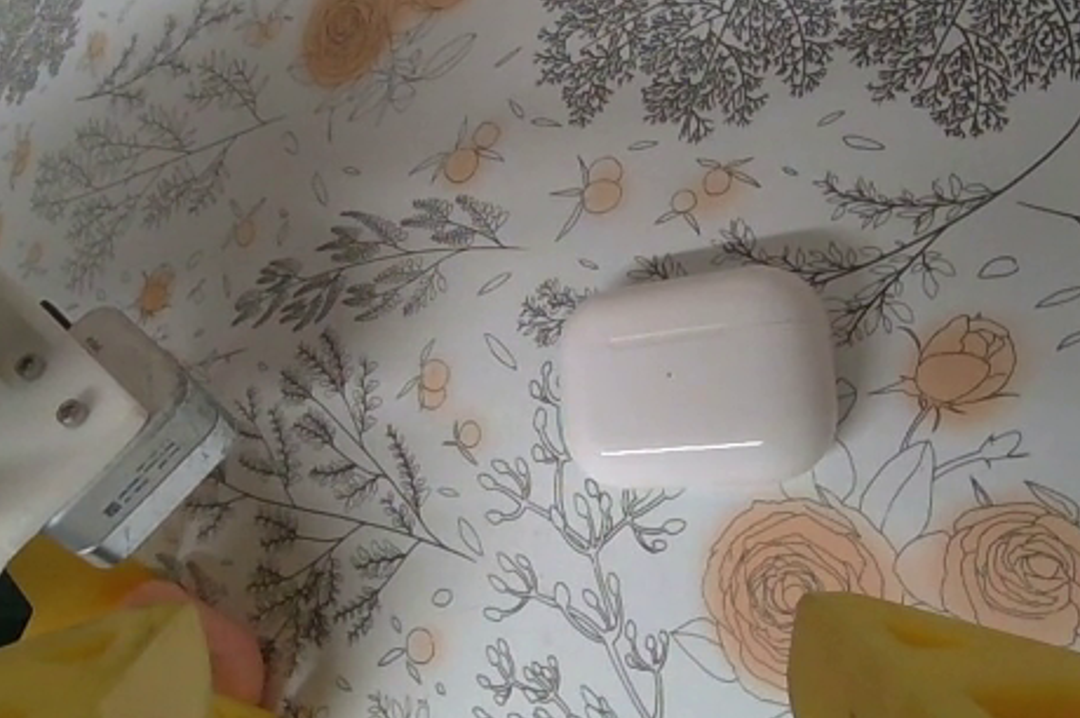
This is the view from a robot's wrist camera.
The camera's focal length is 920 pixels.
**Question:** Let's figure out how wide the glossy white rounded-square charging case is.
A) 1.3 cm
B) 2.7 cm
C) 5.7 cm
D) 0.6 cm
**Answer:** C

